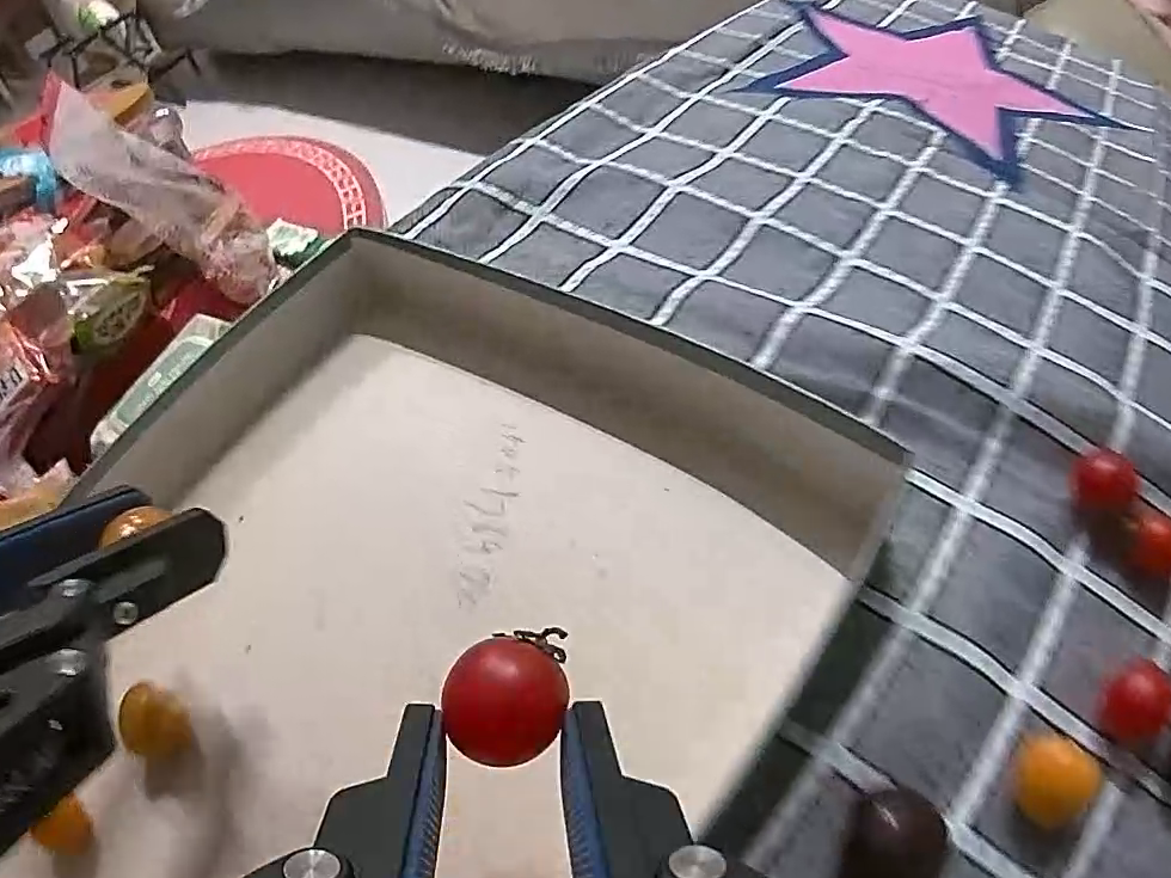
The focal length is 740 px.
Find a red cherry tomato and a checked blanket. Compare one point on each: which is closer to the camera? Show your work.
Red cherry tomato: at (506, 702), depth: about 11.6 cm
Checked blanket: at (1055, 302), depth: about 20.8 cm
Compare the depths: 11.6 < 20.8
Closer to the camera: red cherry tomato
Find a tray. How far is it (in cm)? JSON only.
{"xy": [637, 350], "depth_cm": 20.3}
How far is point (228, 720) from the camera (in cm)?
19.7
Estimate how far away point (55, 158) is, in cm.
41.2
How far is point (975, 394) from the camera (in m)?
0.19
